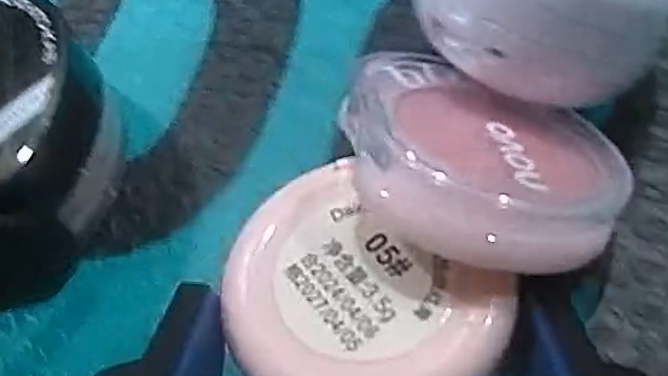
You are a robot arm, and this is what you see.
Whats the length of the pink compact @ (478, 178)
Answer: Roughly 1.9 in.
